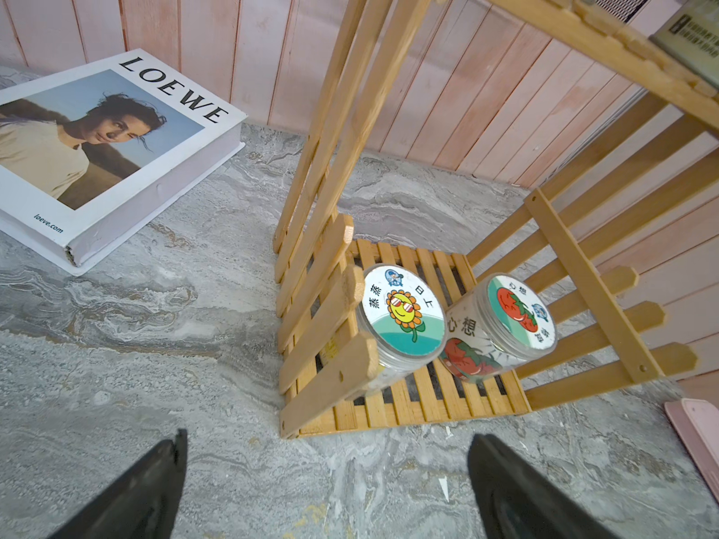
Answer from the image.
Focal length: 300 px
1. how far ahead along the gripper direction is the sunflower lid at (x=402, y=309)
13.6 cm
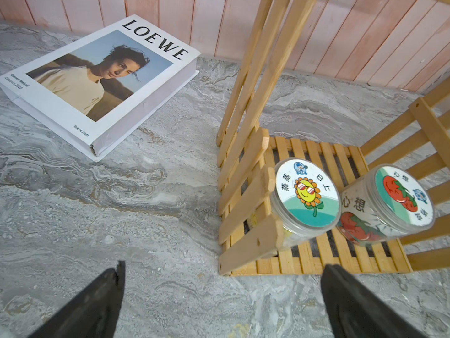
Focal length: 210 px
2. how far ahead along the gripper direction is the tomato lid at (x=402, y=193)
14.7 cm
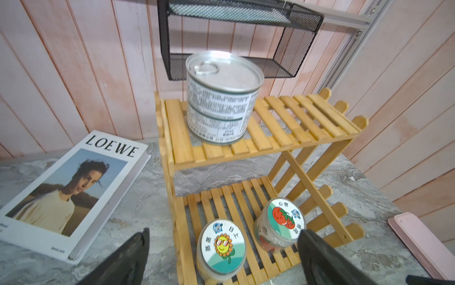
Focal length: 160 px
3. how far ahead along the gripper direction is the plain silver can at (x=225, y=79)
8.4 cm
